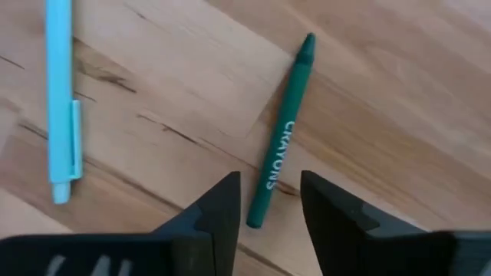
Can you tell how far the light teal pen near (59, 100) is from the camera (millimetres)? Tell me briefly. Estimated at 114 mm.
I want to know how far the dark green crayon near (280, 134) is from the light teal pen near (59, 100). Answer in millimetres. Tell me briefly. About 103 mm.
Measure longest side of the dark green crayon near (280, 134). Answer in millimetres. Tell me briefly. I'd guess 92 mm.
